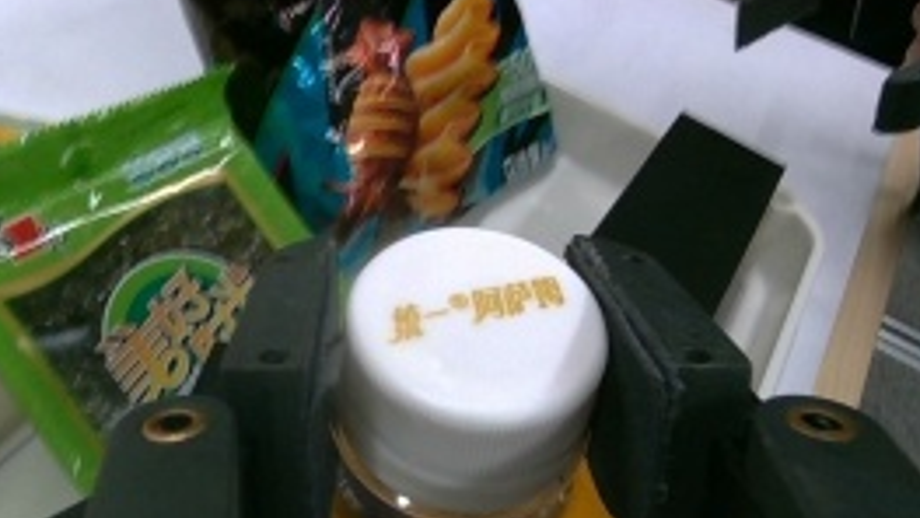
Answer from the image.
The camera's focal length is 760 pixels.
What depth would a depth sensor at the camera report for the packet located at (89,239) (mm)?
228
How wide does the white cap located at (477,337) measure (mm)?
27
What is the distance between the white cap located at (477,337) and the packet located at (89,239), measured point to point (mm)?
175
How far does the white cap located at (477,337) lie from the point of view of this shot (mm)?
84
